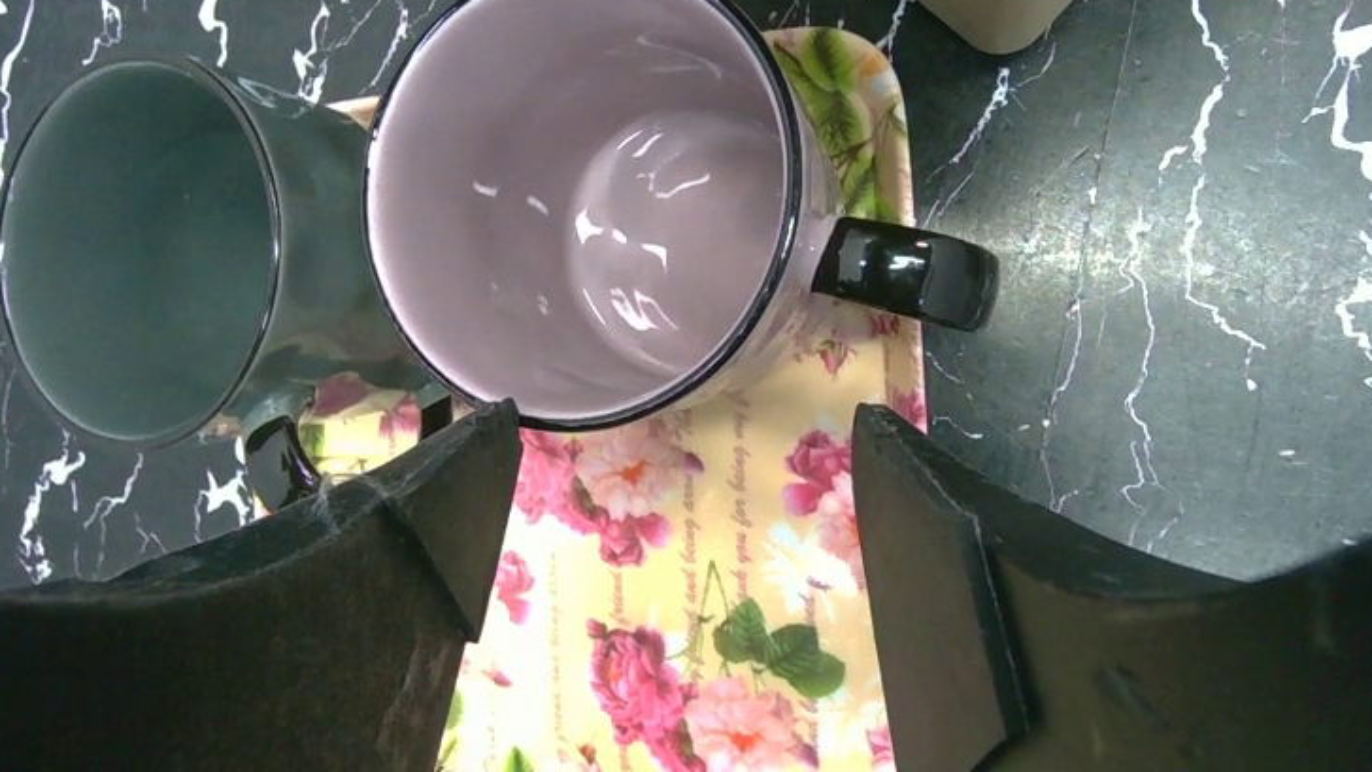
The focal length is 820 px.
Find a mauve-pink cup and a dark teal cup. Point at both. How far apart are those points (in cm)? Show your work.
Mauve-pink cup: at (612, 238), depth ≈ 21.1 cm
Dark teal cup: at (189, 301), depth ≈ 22.2 cm
Offset across the image ≈ 11.9 cm
Depth offset = 22.2 - 21.1 = 1.1 cm
Distance = √(offset across the image² + depth offset²) = √(11.9² + 1.1²) = 12.0 cm
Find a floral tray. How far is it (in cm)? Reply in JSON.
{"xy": [672, 654], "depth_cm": 23.4}
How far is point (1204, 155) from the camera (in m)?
0.20
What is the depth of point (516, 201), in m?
0.19
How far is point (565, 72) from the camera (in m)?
0.18
